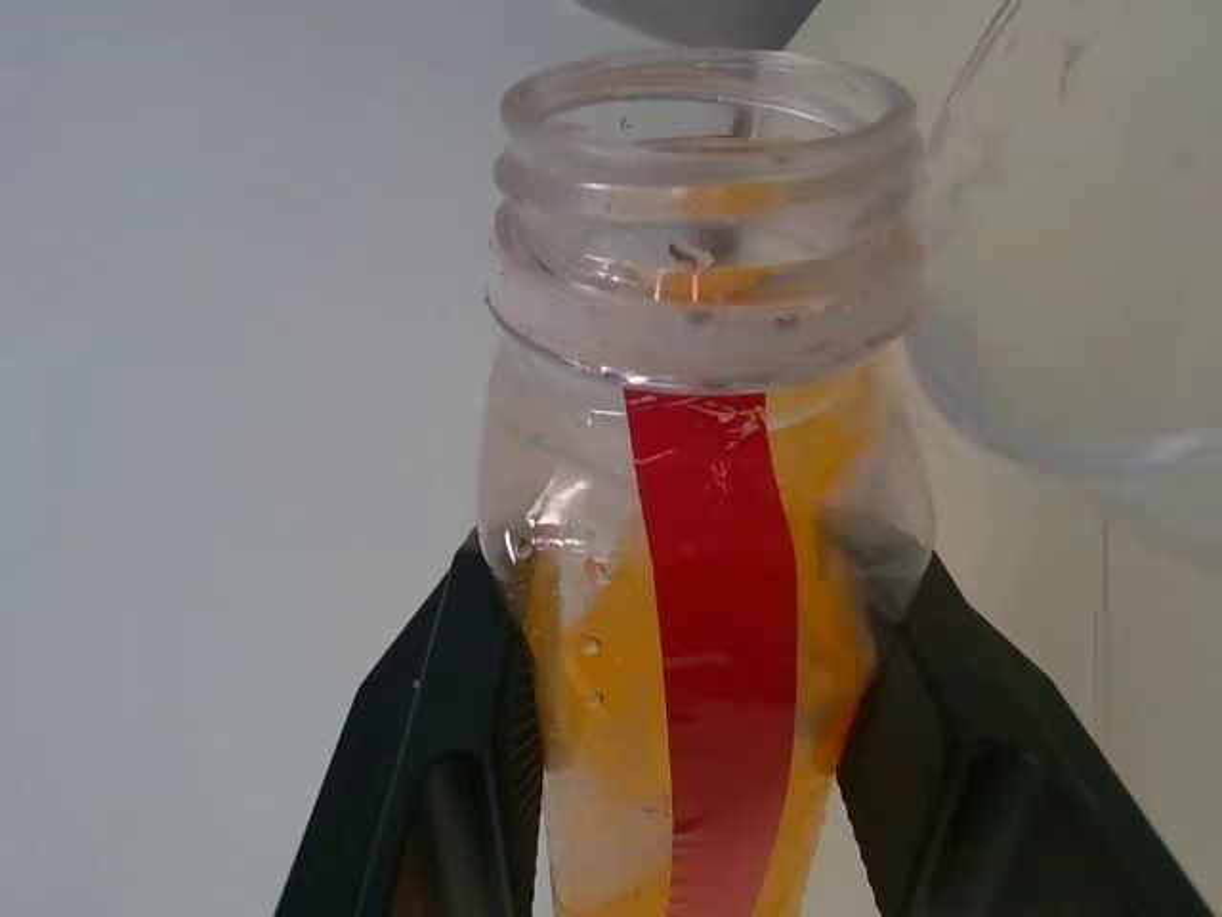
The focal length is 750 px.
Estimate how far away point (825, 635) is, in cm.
6.4
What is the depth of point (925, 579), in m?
0.070
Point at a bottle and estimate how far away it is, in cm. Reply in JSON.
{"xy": [707, 520], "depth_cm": 6.3}
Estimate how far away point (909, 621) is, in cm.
6.7
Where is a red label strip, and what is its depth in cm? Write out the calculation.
Position in the image: (707, 482)
Edges: (663, 656), (796, 645)
Span in the image = sqrt((796 - 663)**2 + (656 - 645)**2) = 133 px
Real span ~ 1.1 cm
Distance from the camera = focal length * real span / span in the image = 750 * 1.1 / 133 = 6.2 cm
